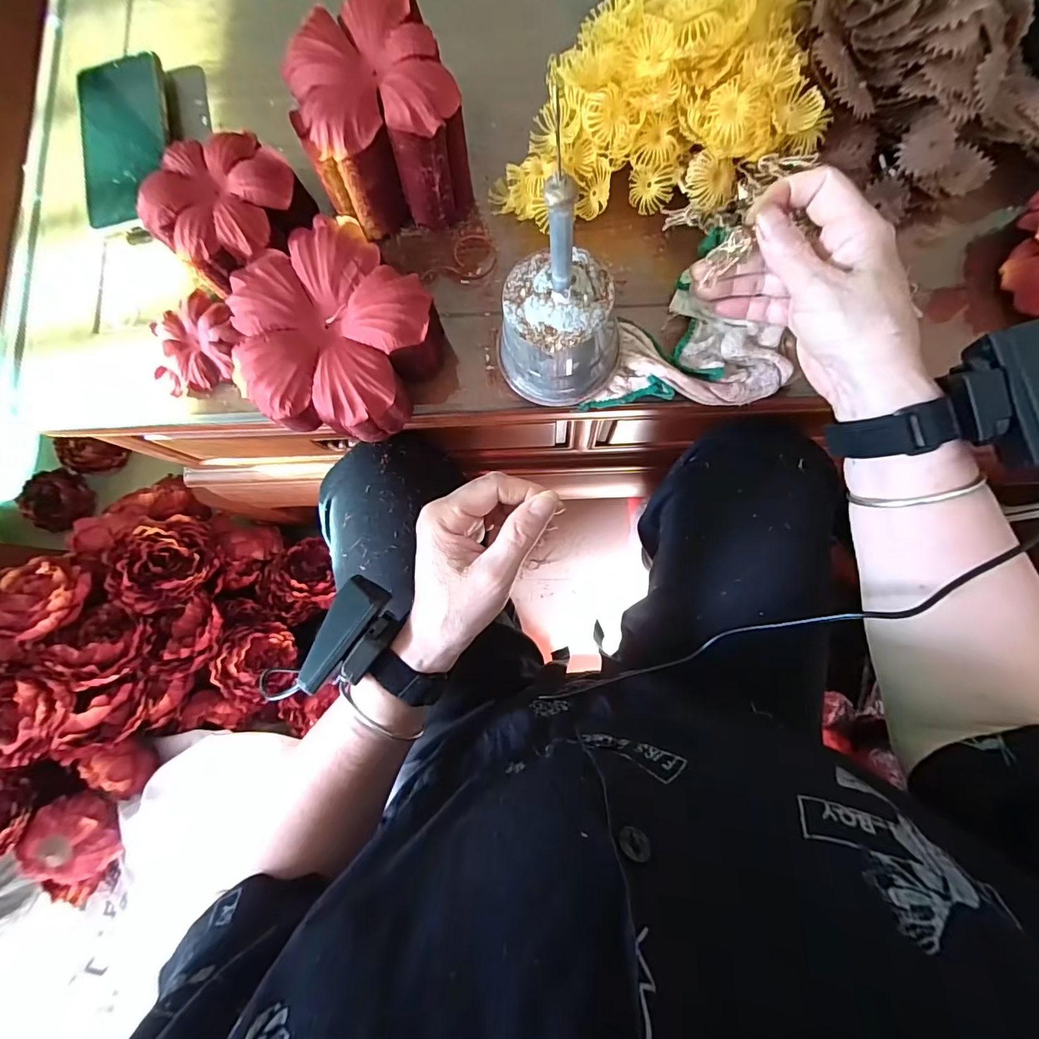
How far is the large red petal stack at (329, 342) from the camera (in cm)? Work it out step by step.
Endpoints: (332, 218), (333, 431)
Real size ≈ 14.9 cm
Size in the image = √((333 - 332)² + (431 - 218)²) = 213 px
Focal length ≈ 480 px
Depth = focal length · real size / size in the image = 480 · 14.9 / 213 = 33.6 cm
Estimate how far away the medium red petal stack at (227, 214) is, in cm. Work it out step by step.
Endpoints: (168, 147), (286, 251)
Real size ≈ 11.7 cm
Size in the image = √((286 - 168)² + (251 - 147)²) = 157 px
Depth = focal length · real size / size in the image = 480 · 11.7 / 157 = 35.8 cm
